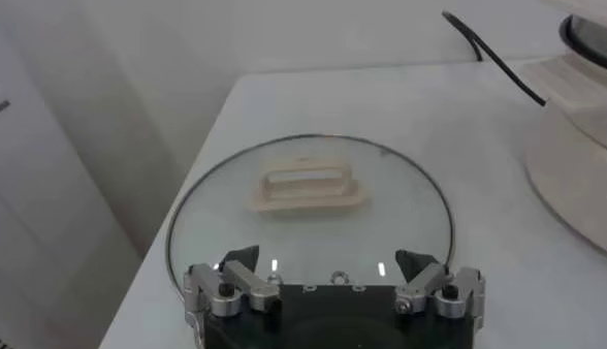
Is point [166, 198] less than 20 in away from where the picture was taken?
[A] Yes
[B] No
[B]
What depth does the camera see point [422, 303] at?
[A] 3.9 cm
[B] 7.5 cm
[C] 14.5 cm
[C]
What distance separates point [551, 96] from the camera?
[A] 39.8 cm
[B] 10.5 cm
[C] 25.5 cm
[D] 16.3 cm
[C]
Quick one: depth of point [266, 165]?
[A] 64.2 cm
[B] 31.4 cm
[B]
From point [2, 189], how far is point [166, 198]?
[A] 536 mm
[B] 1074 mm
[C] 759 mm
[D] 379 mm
[D]
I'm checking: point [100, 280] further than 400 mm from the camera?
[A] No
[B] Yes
[B]
